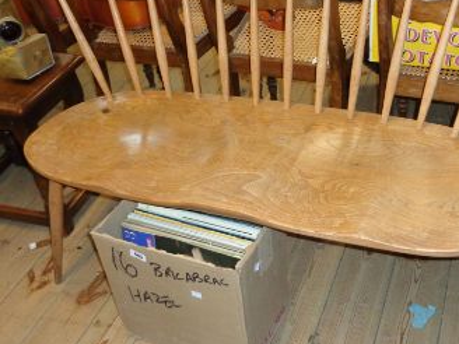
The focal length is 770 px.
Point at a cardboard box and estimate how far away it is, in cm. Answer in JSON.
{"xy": [198, 295], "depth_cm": 157.7}
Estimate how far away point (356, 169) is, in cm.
158.3
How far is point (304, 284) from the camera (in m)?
1.929
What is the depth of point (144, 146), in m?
1.662
